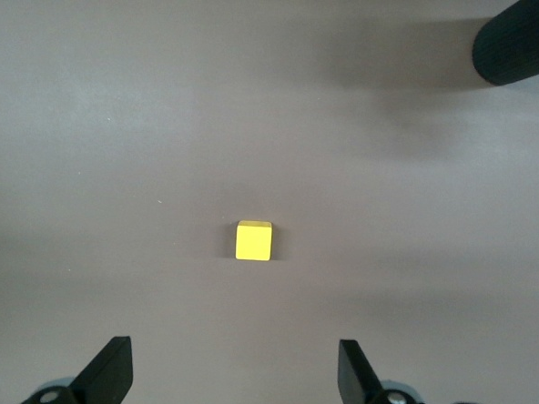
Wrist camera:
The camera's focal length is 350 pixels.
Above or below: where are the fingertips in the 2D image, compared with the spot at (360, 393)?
above
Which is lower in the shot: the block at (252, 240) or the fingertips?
the fingertips
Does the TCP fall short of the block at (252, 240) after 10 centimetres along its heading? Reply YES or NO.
YES
